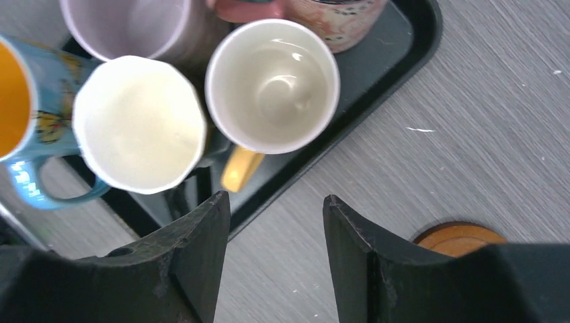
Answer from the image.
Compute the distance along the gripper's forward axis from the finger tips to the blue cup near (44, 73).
~0.084 m
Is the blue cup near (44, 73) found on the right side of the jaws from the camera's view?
No
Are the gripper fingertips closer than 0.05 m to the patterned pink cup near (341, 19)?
No
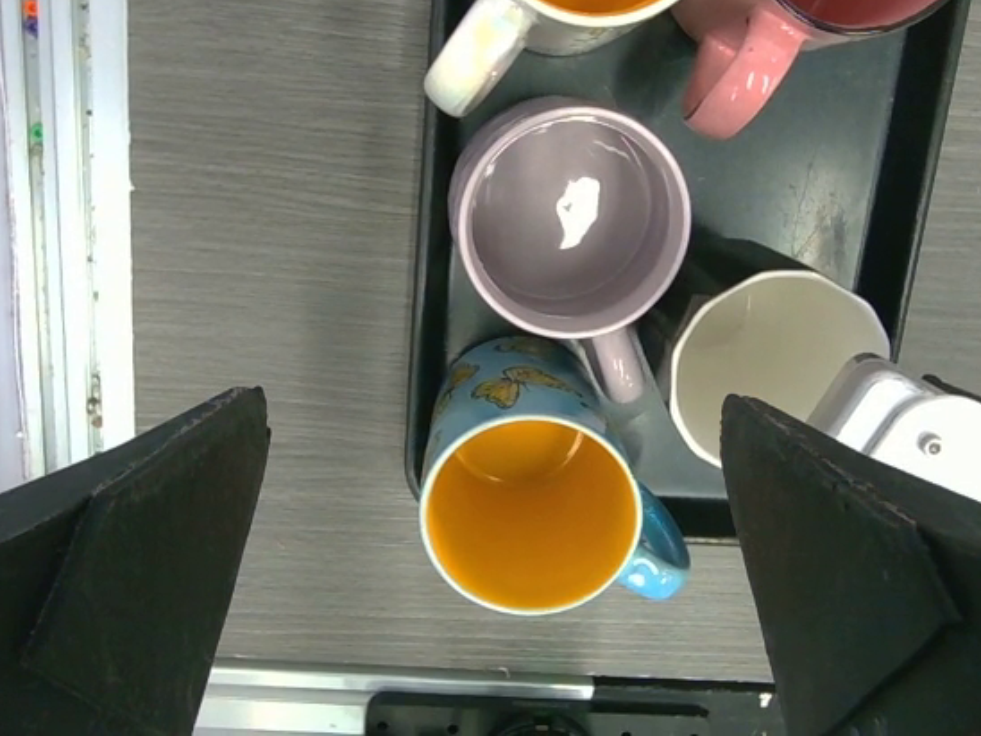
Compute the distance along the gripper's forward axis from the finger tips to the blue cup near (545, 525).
~0.065 m
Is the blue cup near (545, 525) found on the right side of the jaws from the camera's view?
Yes
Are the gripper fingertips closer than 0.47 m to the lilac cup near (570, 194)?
Yes
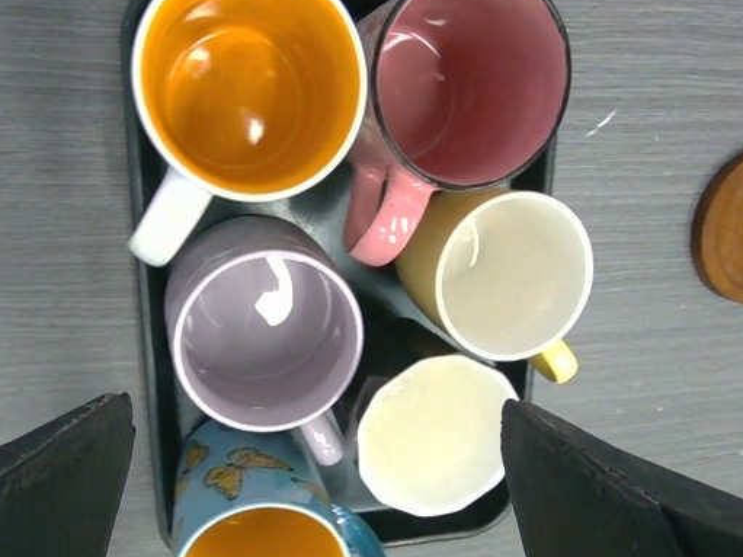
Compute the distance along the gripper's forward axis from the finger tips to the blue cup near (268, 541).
~0.053 m
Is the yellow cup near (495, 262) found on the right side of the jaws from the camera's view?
Yes
